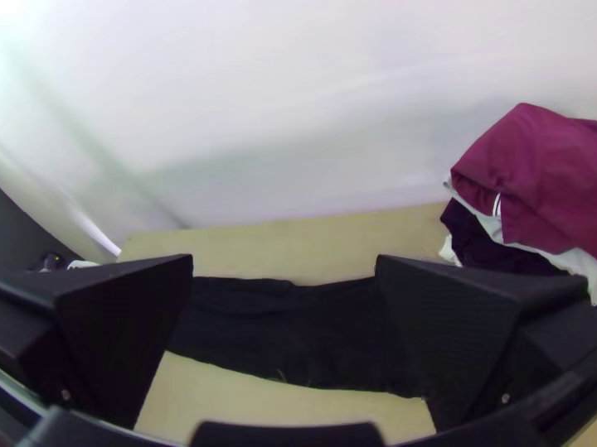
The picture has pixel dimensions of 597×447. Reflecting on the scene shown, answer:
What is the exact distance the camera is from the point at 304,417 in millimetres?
363

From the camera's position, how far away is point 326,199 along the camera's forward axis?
0.668 meters

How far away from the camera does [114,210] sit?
867 millimetres

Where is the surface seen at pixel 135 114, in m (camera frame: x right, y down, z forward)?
(-0.356, -0.229, 0.514)

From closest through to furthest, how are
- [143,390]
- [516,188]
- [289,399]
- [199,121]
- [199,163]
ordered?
[143,390], [516,188], [289,399], [199,121], [199,163]

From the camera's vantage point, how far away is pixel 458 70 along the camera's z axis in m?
0.353

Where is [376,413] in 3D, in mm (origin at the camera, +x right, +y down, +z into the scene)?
(112, 276, 330)

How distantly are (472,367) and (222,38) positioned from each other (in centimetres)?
48.0

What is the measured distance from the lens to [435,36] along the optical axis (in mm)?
316

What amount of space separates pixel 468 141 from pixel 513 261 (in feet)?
0.947

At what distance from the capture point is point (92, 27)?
1.068ft

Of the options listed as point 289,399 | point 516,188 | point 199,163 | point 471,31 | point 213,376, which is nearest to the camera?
point 516,188

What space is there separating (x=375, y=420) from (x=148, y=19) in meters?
0.711

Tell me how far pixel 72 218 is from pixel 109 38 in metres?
0.971

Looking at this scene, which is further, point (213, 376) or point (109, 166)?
point (109, 166)

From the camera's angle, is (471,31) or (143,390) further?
(471,31)

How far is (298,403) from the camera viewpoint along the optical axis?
38.1 cm

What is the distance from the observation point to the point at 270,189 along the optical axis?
2.180 ft

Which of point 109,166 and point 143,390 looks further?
point 109,166

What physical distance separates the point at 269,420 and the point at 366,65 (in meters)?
0.582

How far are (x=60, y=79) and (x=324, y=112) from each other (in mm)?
614

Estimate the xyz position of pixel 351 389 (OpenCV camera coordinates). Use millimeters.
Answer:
(78, 246, 363)

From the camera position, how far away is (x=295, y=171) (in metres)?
0.606
